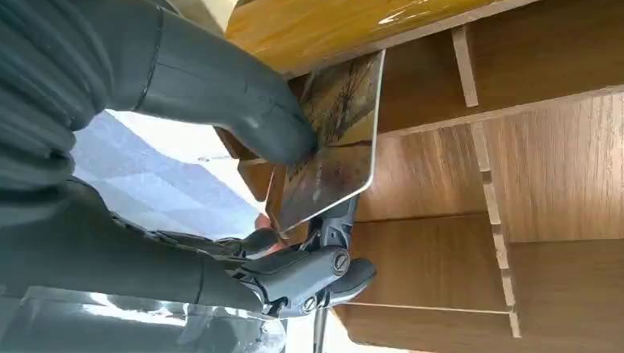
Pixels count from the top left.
(1) Between the point at column 92, row 174 and the point at column 368, row 245, how far is it in cm? Roughly is fine.
Solution: 253
(2) What depth would a depth sensor at the camera report for the point at column 438, row 237 in cm? Roughly is fine.
Solution: 22
(3) Estimate the camera's range to the point at column 191, row 228. (in cm) Roughly is fine.
Solution: 303
